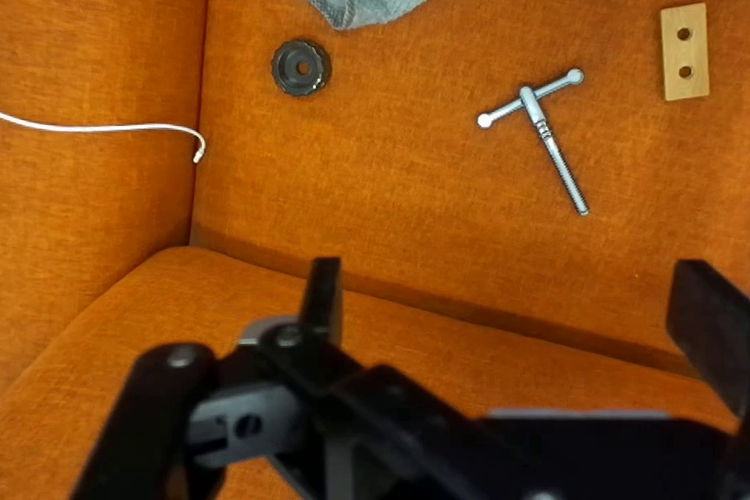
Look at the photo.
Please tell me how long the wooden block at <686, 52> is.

8.8 cm.

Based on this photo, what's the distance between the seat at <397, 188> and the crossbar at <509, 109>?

15.3 cm.

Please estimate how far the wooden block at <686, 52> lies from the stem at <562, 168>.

16.2 cm.

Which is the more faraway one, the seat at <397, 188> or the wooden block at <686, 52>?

The seat.

